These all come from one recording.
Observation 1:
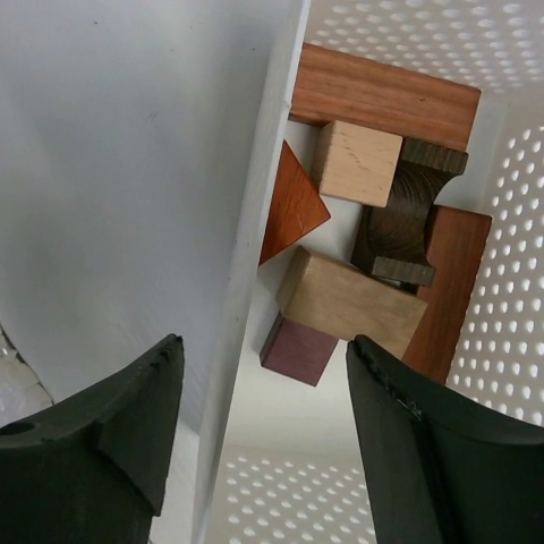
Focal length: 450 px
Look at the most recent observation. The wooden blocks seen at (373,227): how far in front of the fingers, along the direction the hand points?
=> 6.8cm.
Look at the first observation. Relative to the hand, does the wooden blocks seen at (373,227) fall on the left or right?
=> Right.
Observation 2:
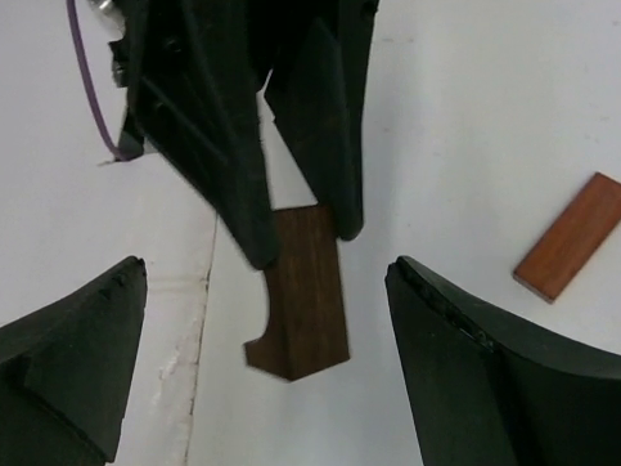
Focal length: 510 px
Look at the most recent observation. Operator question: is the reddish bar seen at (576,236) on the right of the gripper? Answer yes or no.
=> Yes.
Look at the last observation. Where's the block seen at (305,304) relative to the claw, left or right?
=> Right.
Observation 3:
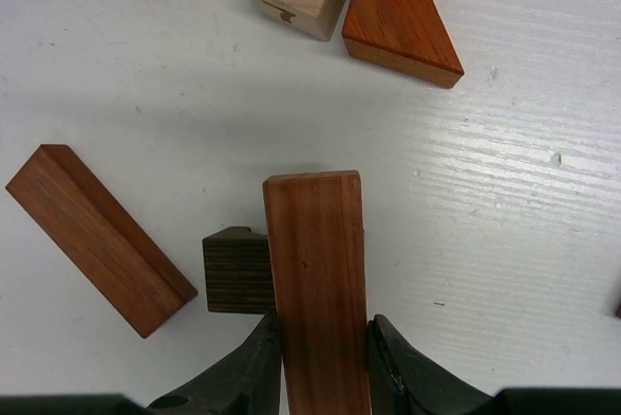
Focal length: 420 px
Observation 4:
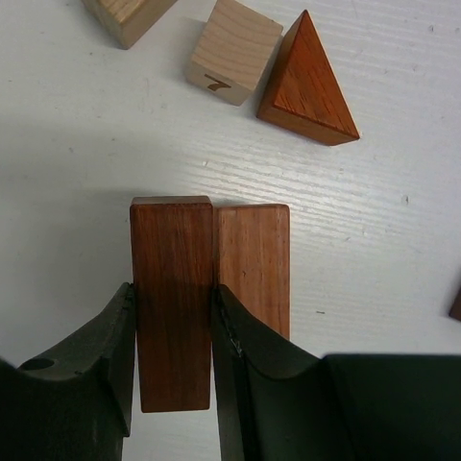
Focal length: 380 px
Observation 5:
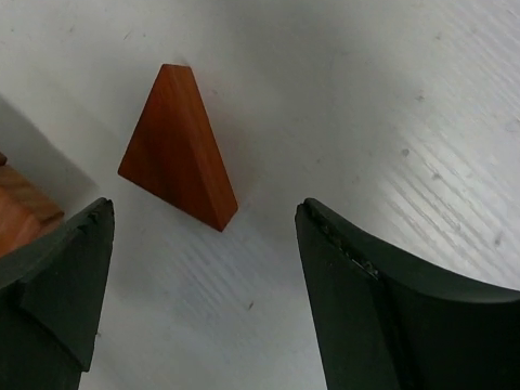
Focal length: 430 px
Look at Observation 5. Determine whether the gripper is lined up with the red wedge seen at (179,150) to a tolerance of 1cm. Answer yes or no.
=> No.
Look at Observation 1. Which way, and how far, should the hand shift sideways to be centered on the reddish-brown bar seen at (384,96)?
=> 5.1cm right.
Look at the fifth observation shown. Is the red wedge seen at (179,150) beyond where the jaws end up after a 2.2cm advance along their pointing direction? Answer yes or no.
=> No.
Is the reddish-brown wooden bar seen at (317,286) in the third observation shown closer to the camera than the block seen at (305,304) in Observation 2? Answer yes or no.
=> Yes.
